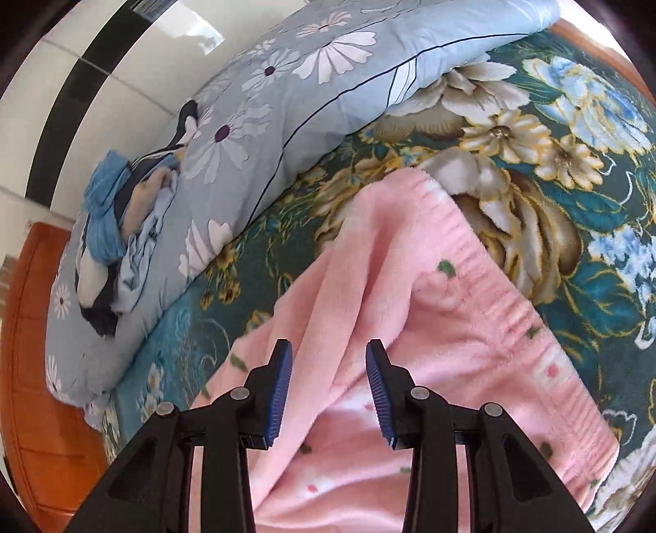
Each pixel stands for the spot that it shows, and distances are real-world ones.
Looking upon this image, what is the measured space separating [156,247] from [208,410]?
42.9 cm

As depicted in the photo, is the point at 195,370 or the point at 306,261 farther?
the point at 195,370

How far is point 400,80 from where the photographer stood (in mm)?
204

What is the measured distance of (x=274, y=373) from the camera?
89 millimetres

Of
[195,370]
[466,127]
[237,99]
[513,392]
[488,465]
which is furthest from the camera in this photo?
[237,99]

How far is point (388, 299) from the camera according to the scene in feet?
0.489

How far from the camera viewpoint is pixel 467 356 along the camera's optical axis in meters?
0.137

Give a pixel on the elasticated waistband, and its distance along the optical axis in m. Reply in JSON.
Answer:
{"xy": [492, 295], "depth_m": 0.142}

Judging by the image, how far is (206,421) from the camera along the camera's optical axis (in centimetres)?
6.0

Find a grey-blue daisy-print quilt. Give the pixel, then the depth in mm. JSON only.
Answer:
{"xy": [295, 82], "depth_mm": 248}

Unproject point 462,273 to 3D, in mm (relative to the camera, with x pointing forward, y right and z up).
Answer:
(154, 92, 5)

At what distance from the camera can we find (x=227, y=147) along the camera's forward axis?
0.304m

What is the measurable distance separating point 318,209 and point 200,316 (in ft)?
0.740

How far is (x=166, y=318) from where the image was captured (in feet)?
1.267

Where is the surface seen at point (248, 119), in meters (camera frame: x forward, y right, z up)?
(0.293, -0.111, 0.229)

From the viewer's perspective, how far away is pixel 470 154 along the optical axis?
0.608 feet

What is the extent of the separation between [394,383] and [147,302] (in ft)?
1.500

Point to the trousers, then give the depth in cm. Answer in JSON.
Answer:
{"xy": [410, 328], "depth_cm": 16.0}

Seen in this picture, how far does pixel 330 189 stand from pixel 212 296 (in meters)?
0.209

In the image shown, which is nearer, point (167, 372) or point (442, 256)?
point (442, 256)
